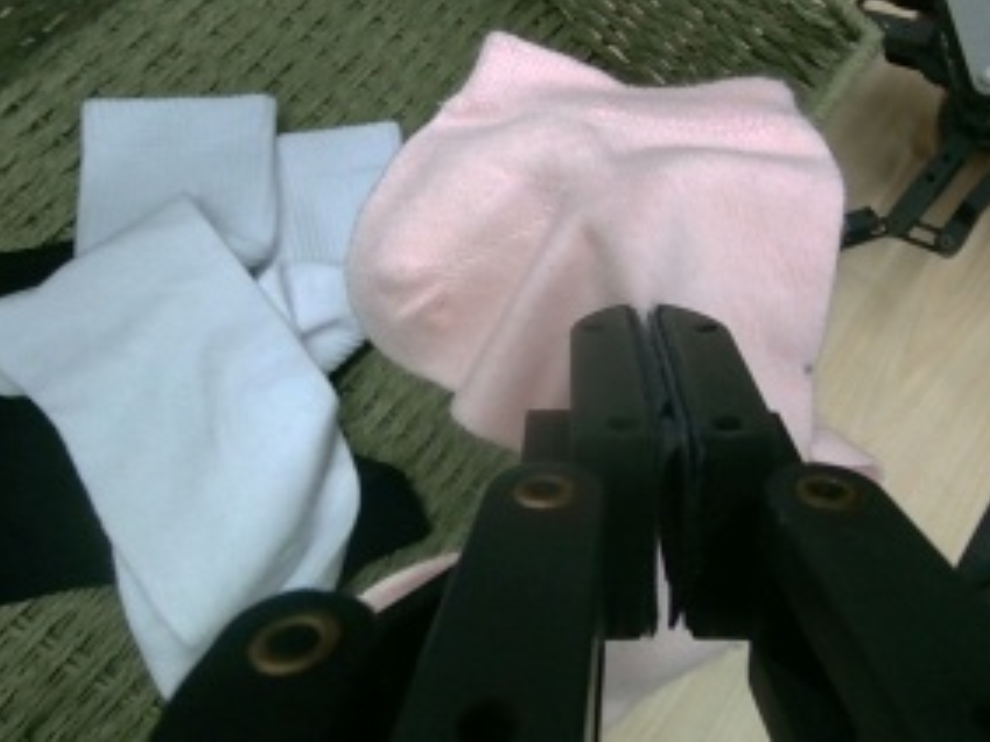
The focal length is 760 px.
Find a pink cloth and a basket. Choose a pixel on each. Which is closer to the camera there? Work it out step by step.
Pink cloth: pixel (582, 194), depth: about 13.7 cm
Basket: pixel (22, 8), depth: about 27.9 cm
Compare the depths: 13.7 < 27.9
Closer: pink cloth
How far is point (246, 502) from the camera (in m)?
0.240
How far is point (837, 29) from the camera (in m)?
0.255
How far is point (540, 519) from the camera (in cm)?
6.7
